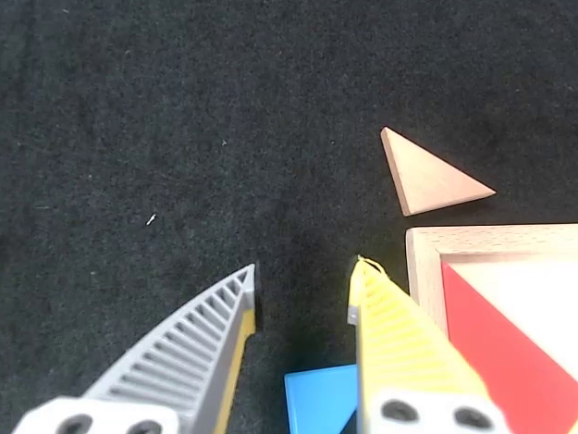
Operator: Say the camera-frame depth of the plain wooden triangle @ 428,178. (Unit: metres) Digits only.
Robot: 0.157
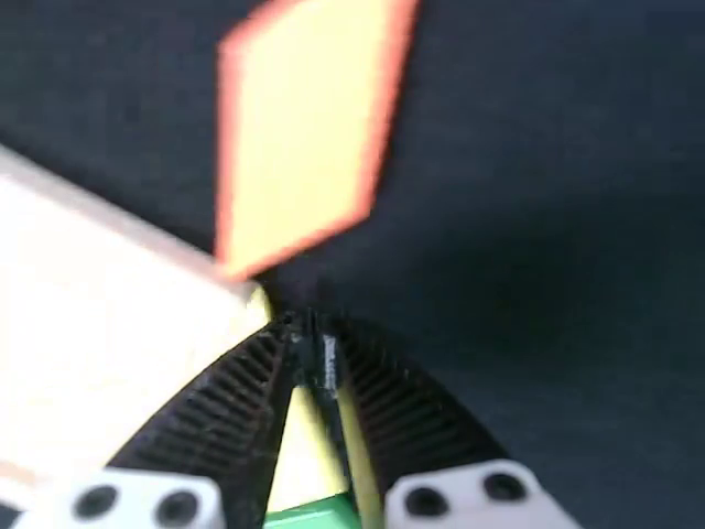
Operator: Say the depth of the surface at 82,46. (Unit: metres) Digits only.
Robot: 0.097
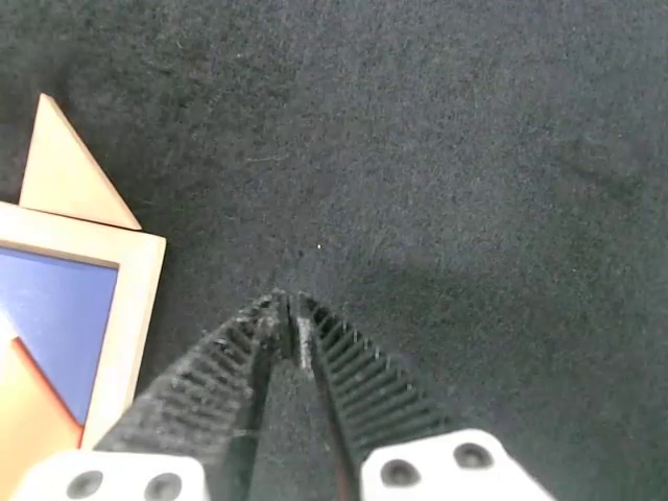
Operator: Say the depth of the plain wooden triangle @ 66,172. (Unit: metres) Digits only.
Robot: 0.153
